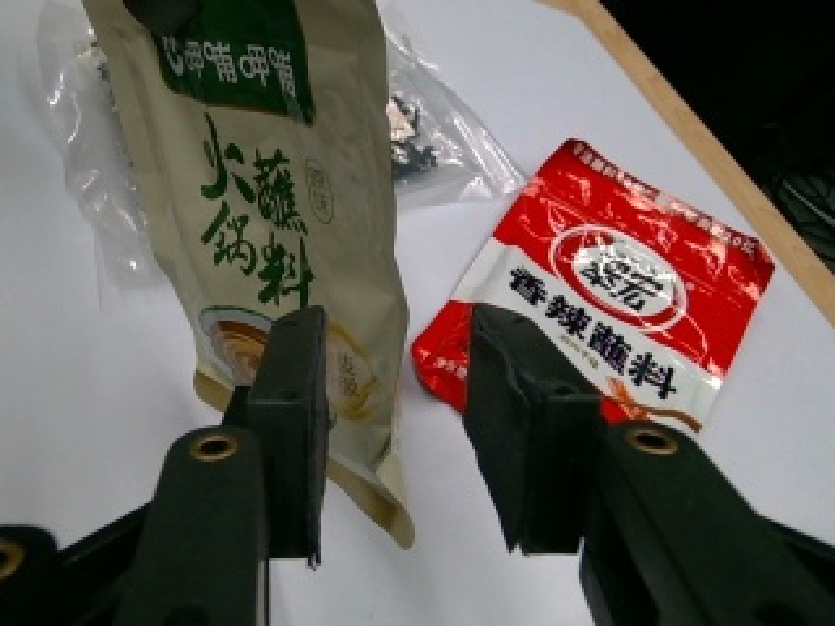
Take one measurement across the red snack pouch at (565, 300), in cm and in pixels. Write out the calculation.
True size ≈ 15.3 cm
Edge pixels: (481, 253), (718, 386)
Apparent size = √((718 - 481)² + (386 - 253)²) = 272 px
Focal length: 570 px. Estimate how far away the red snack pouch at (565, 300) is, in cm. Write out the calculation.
Distance = focal length × true size / apparent size = 570 × 15.3 / 272 = 32.1 cm
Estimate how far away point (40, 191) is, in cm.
30.7
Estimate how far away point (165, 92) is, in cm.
14.9
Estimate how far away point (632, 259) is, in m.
0.355
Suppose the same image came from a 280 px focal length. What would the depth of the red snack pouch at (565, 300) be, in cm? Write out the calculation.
Distance = focal length × true size / apparent size = 280 × 15.3 / 272 = 15.8 cm
